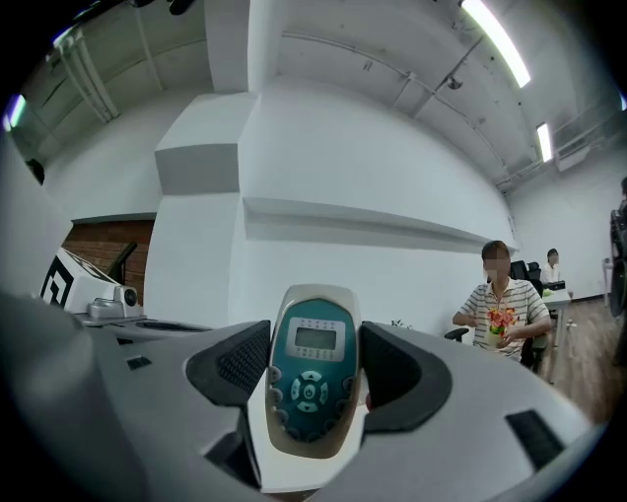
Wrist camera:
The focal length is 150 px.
### For this photo, is point (x=389, y=329) or point (x=396, y=252) closer to the camera? Return JSON.
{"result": "point (x=389, y=329)"}

### distance camera the remote control at (x=312, y=379)
(Unit: centimetres) Return JSON.
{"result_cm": 6.9}

### Between point (x=382, y=252) and point (x=291, y=337), which is at greater depth? Return JSON.
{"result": "point (x=382, y=252)"}

### Could you figure out which of point (x=439, y=281) and point (x=389, y=191) is farther away? Return JSON.
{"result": "point (x=439, y=281)"}

### Could you estimate how far point (x=259, y=149) is from the camera (centimetres)? Return JSON.
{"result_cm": 69.0}

### Find the distance between point (x=291, y=337) and the remote control at (x=312, y=379). (Unit: centimetres) Return JSON.
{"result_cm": 2.7}

### Now find how far point (x=389, y=191) is from point (x=439, y=281). (Unit: centimetres) Return JSON.
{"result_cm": 82.1}

